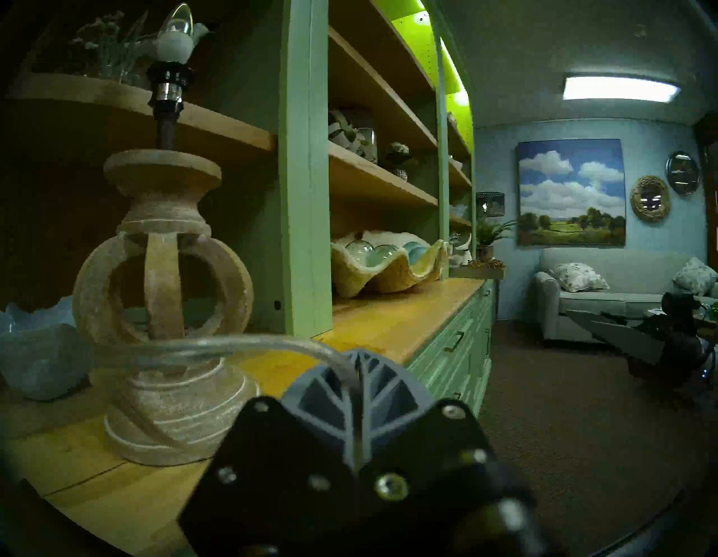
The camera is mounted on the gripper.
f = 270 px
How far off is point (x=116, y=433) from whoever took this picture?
6.4 inches
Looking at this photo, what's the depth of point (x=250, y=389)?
9.3 inches
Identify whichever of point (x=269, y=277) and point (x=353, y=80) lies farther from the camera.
Point (x=353, y=80)
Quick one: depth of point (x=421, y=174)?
46.8 inches
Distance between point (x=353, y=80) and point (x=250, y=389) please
29.3 inches
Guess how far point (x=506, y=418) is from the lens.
52.7 inches
